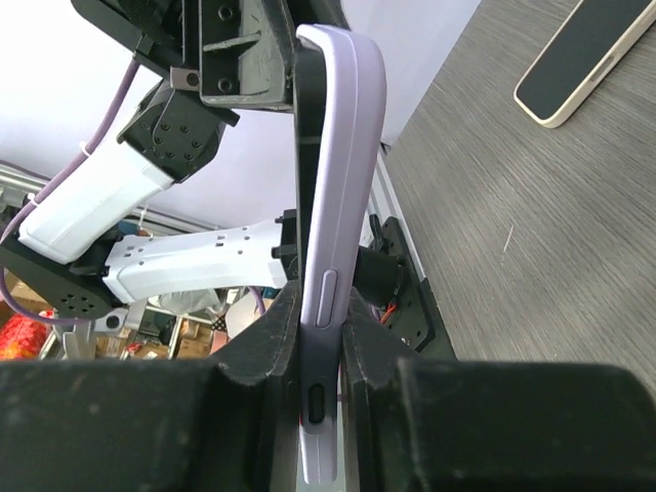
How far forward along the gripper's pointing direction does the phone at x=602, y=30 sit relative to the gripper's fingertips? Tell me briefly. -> Still 0.232 m.
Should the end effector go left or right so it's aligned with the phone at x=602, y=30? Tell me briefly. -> Confirmed: right.
